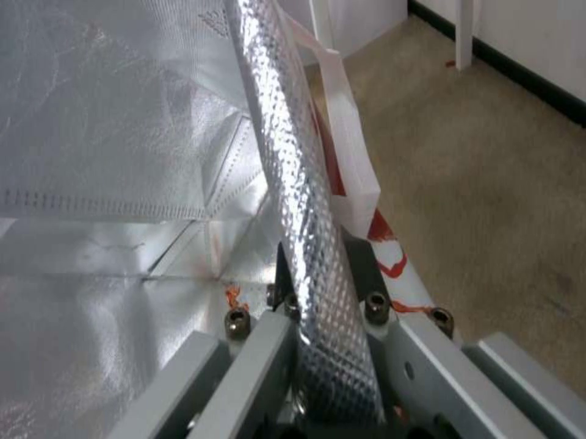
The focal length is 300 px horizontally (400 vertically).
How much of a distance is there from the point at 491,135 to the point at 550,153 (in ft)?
0.505

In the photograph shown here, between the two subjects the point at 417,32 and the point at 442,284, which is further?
the point at 417,32

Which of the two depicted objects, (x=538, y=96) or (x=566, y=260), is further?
(x=538, y=96)

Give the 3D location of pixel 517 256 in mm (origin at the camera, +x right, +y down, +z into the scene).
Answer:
(548, 60, 717)

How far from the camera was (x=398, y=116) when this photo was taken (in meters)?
1.119

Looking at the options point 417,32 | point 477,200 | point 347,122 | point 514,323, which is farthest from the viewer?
point 417,32

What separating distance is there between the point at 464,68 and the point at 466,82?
68 mm

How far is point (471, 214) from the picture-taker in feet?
2.677

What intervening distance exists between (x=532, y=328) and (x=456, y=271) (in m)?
0.173

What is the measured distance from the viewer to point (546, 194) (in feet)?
2.521

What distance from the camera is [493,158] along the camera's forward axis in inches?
34.62

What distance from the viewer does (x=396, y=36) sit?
138.0 centimetres

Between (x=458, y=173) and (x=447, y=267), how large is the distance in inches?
10.31

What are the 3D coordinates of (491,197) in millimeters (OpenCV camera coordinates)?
(552, -56, 821)

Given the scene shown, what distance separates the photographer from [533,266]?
69.4 cm

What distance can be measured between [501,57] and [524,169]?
37.4 cm

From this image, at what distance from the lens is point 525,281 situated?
0.684 m

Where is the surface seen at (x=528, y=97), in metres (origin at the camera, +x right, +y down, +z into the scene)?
(0.752, -0.306, 0.936)

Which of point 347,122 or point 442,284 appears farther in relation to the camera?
point 442,284

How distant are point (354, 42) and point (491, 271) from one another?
104.4 cm

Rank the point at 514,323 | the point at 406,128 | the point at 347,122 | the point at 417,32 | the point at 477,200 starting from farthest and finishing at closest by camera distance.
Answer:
the point at 417,32 → the point at 406,128 → the point at 477,200 → the point at 514,323 → the point at 347,122

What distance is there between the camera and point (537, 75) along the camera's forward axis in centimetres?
91.0

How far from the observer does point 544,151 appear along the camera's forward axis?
830 mm
